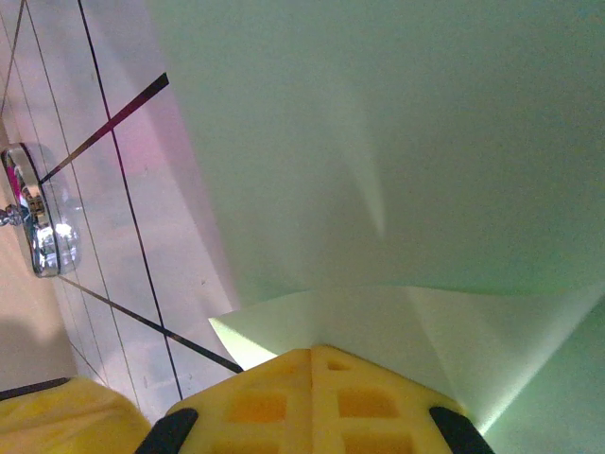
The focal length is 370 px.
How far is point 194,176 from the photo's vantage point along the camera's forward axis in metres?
0.120

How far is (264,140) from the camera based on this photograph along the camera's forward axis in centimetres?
9.0

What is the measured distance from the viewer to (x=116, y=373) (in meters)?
0.305

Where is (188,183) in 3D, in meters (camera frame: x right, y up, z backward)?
(-0.038, 0.016, -0.125)

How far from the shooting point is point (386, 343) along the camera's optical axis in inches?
3.01

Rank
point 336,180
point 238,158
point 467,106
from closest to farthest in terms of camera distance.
point 467,106 < point 336,180 < point 238,158

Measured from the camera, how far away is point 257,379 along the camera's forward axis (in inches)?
2.91

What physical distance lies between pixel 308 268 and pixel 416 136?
4.1 cm

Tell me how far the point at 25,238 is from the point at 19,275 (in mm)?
194

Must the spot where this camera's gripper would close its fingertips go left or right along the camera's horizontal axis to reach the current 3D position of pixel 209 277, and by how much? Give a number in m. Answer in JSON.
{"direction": "left", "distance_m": 0.035}

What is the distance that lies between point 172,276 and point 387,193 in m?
0.116

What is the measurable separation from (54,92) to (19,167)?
0.177 meters

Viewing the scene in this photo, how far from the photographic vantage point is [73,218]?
0.283 metres

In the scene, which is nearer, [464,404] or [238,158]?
[464,404]

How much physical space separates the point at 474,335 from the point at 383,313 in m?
0.018

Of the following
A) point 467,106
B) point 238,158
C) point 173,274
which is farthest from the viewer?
point 173,274

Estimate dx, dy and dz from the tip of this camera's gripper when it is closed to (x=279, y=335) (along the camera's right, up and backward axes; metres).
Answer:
(-0.008, 0.006, -0.009)

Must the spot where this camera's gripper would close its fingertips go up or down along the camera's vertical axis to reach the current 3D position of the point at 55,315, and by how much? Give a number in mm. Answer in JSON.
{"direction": "down", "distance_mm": 88}

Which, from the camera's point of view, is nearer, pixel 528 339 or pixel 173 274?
pixel 528 339

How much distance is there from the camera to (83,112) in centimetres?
19.6

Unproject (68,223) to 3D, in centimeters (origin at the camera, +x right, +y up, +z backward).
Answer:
(-19.0, 0.6, -30.1)

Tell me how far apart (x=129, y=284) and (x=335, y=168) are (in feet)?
0.575

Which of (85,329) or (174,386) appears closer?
(174,386)

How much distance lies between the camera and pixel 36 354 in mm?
526

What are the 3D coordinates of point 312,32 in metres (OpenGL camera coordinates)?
(0.002, 0.038, -0.071)

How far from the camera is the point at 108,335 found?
29.3cm

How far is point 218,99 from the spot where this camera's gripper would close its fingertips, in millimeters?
74
